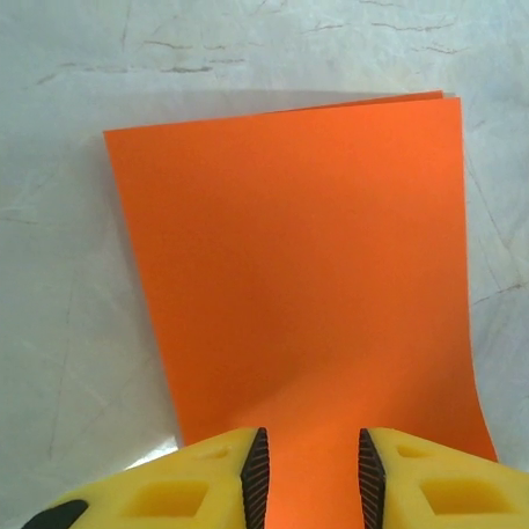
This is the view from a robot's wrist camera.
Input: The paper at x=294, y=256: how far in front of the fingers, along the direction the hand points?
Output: Something like 2.8 cm.
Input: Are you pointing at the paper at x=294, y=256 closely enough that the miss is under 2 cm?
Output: no
